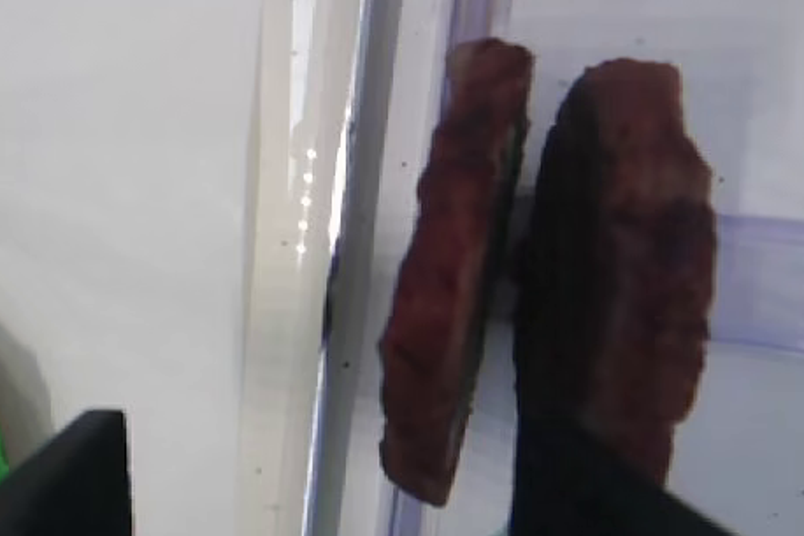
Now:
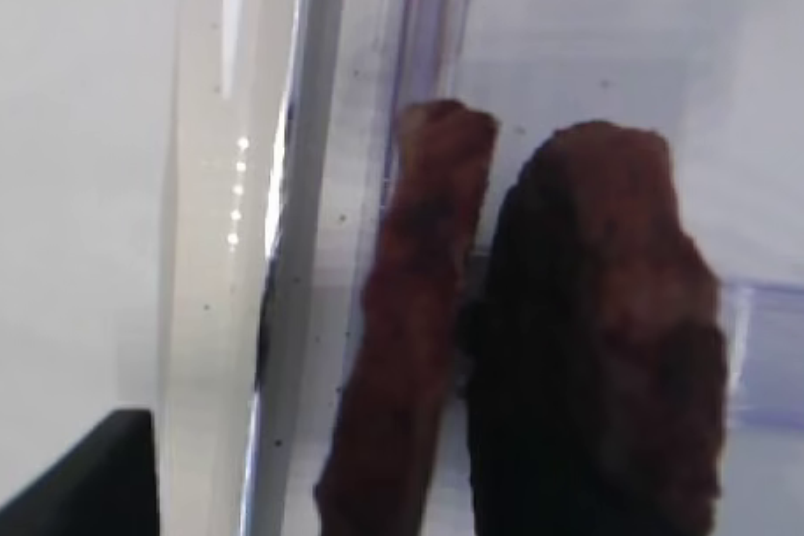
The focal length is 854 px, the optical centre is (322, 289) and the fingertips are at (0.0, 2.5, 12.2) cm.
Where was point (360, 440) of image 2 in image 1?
[414, 296]
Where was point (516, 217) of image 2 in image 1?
[553, 151]
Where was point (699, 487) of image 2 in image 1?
[692, 330]
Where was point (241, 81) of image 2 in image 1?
[315, 44]
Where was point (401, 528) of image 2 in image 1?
[449, 366]
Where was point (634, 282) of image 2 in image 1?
[640, 171]
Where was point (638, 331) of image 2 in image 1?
[640, 207]
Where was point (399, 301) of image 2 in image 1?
[446, 187]
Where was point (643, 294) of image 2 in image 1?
[647, 179]
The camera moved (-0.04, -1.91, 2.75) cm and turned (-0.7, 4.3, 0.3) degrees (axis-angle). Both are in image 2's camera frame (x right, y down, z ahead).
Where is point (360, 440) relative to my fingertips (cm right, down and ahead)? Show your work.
Same point in image 1: (414, 296)
Lens distortion: small
Without the rotation = (414, 296) rotated by (0.7, -4.3, -0.3) degrees = (350, 285)
Disparity in y = 285 - 440 = -155 px
Pixels from centre = 285 - 289 = -4 px
Depth = (focal length * move down - pixels from centre * move ahead) / disparity = (854 * (-1.91) - (-4) * 2.75) / (-155) = (-1631.14 - (-11)) / (-155) = -1620.14 / (-155) = 10.5 cm
Right of the camera = (x - centre x) * depth / focal length = (360 - 322) * 10.5 / 854 = 0.5 cm
Down from the camera = (y - centre y) * depth / focal length = (440 - 289) * 10.5 / 854 = 1.9 cm
From the fingertips = (right, down, depth) - fingertips = (0.5, 1.9, 10.5) - (0.0, 2.5, 12.2) = (0.5, -0.6, -1.7) cm
If I closed now, would that point be between the fingertips? maybe
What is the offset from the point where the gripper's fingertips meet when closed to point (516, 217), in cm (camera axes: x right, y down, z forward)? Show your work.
Same point in image 1: (553, 151)
Lens distortion: small
Without the rotation = (553, 151) rotated by (0.7, -4.3, -0.3) degrees = (485, 142)
Disparity in y = 142 - 217 = -75 px
Pixels from centre = 142 - 289 = -147 px
Depth = (focal length * move down - pixels from centre * move ahead) / disparity = (854 * (-1.91) - (-147) * 2.75) / (-75) = (-1631.14 - (-404.25)) / (-75) = -1226.89 / (-75) = 16.4 cm
Right of the camera = (x - centre x) * depth / focal length = (516 - 322) * 16.4 / 854 = 3.7 cm
Down from the camera = (y - centre y) * depth / focal length = (217 - 289) * 16.4 / 854 = -1.4 cm
From the fingertips = (right, down, depth) - fingertips = (3.7, -1.4, 16.4) - (0.0, 2.5, 12.2) = (3.7, -3.9, 4.2) cm
If I closed now, would that point be between the fingertips? no
